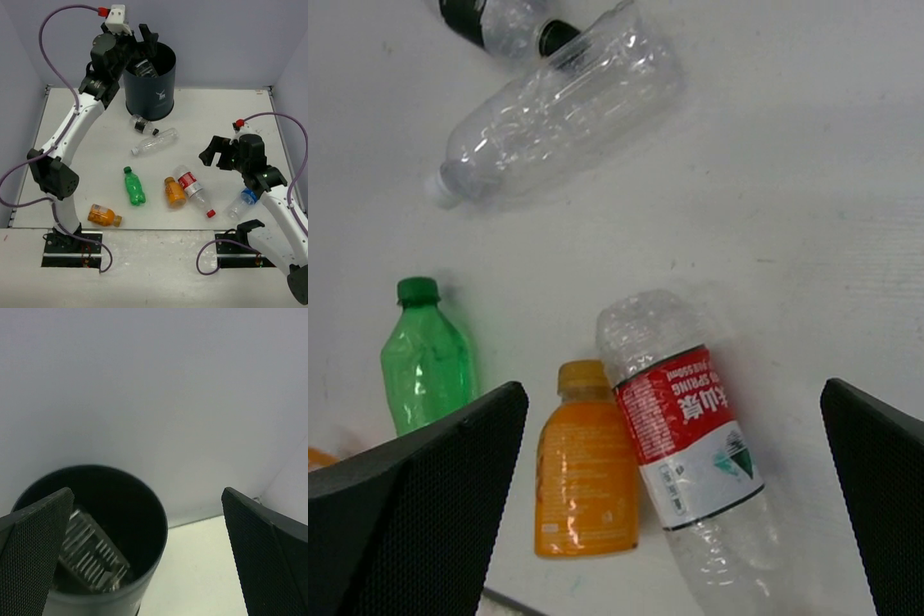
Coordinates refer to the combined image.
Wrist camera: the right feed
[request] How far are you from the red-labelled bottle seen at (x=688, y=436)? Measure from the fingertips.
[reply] Looks like 125 millimeters.
